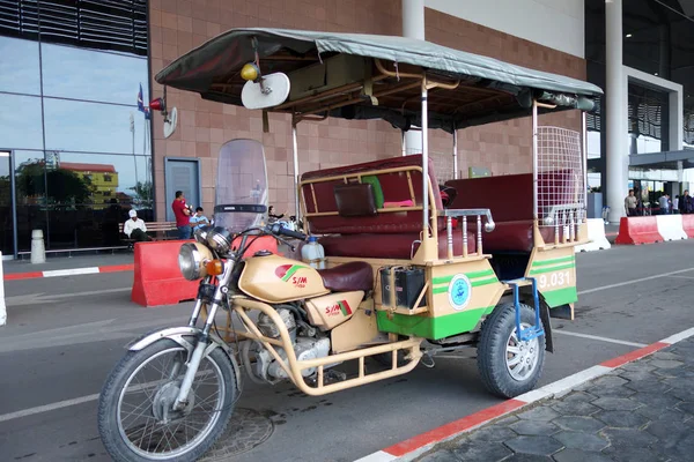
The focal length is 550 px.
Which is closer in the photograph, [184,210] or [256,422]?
[256,422]

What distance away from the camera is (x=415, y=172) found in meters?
3.89

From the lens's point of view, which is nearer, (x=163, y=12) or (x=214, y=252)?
(x=214, y=252)

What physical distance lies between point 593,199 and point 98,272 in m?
25.6

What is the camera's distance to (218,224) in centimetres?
363

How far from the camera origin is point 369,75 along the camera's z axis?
13.0 feet

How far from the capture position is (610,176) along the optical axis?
2867 centimetres

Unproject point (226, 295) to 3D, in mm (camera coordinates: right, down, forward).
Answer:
(-707, 375, 3205)

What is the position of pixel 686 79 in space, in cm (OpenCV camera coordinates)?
(2172, -973, 3506)

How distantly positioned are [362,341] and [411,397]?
704mm

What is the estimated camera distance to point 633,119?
109 feet

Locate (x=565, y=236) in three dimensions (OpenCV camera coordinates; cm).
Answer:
(195, 5, 490)

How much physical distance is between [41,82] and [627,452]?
53.7 ft

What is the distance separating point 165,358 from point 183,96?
46.3ft

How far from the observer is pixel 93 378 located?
4.81 meters

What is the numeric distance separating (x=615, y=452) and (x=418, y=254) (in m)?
1.65

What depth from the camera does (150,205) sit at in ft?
53.4

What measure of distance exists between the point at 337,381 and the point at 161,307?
515cm

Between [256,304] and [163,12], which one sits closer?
[256,304]

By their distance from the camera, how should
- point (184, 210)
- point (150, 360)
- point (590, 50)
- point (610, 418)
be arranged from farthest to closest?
point (590, 50) > point (184, 210) > point (610, 418) > point (150, 360)

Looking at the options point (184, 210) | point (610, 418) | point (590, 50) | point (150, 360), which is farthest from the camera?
point (590, 50)

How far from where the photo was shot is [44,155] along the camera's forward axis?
1507cm

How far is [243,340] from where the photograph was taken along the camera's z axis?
356 cm
